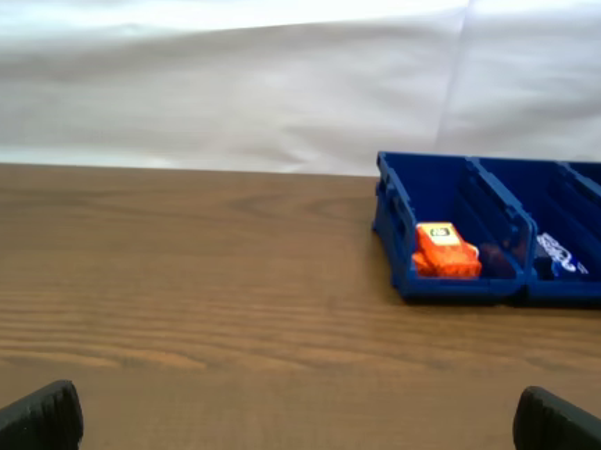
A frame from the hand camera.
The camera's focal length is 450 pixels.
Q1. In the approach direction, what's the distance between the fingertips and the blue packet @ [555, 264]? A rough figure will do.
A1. 29 centimeters along the approach axis.

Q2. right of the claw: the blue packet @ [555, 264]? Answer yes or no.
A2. Yes

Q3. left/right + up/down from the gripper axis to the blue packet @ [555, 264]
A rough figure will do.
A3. The gripper should go 22 centimeters to the right and 11 centimeters down.

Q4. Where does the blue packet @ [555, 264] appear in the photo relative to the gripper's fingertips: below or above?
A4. In the photo, the blue packet @ [555, 264] is above the gripper's fingertips.

